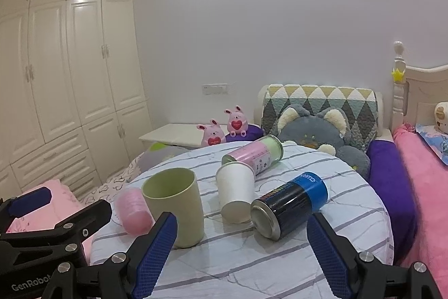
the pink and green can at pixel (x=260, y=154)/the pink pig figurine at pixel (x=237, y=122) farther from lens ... The pink pig figurine.
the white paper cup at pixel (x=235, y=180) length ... 103 millimeters.
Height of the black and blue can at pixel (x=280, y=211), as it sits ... 59 millimeters.
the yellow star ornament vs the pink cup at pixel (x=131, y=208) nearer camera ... The pink cup.
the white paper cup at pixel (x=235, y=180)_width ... 55 millimeters.
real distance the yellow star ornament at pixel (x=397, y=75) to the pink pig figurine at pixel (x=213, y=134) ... 995 millimeters.
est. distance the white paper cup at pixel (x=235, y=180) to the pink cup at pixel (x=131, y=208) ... 173 millimeters.
